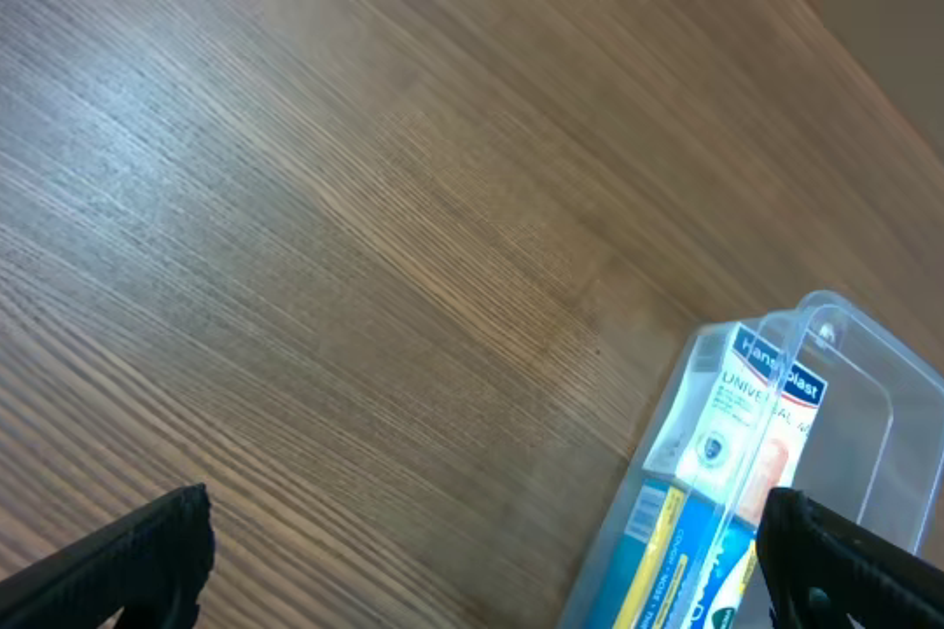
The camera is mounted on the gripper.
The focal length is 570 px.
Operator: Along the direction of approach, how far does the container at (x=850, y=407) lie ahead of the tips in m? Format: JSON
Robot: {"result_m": 0.271}
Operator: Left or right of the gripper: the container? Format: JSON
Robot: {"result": "right"}
